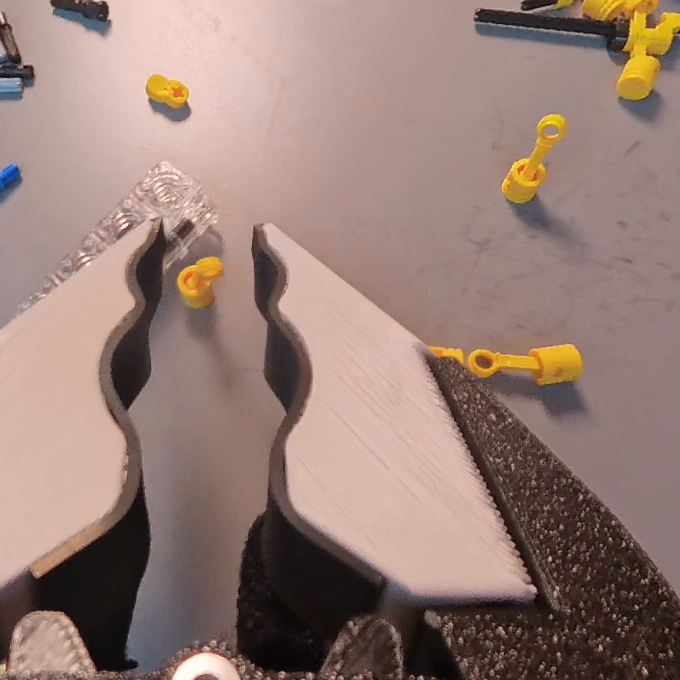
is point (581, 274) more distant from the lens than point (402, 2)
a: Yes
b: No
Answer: b: No
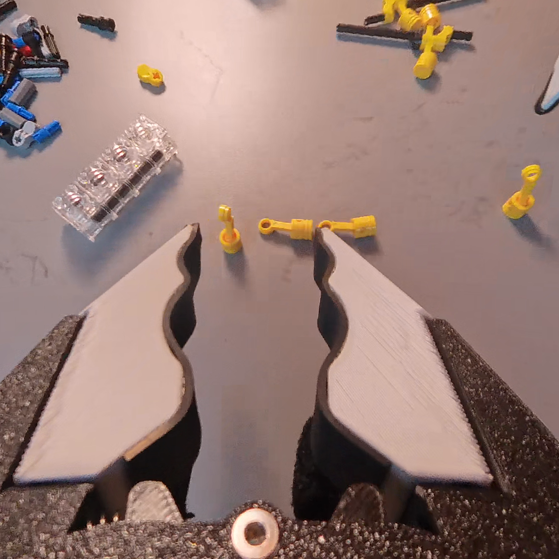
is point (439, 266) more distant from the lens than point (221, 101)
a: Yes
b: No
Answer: b: No
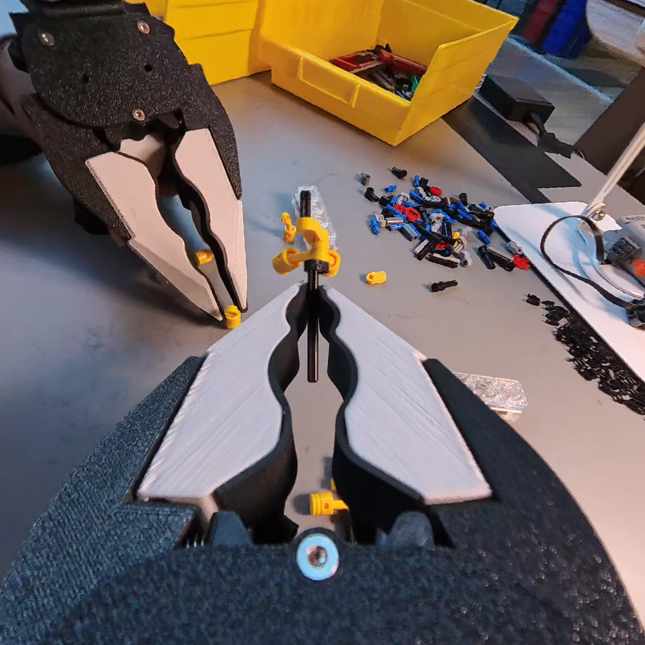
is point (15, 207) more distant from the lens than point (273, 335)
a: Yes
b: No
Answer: a: Yes
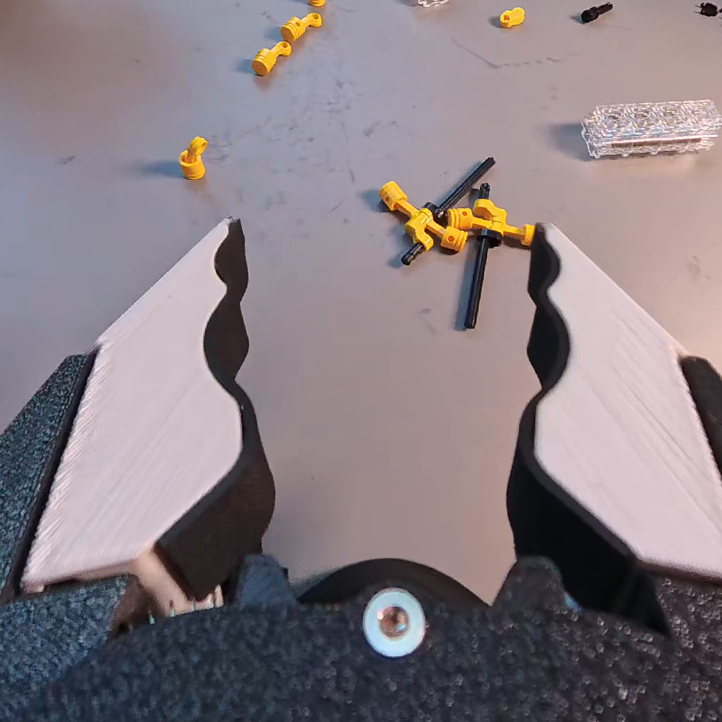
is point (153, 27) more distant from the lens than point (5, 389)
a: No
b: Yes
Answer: b: Yes
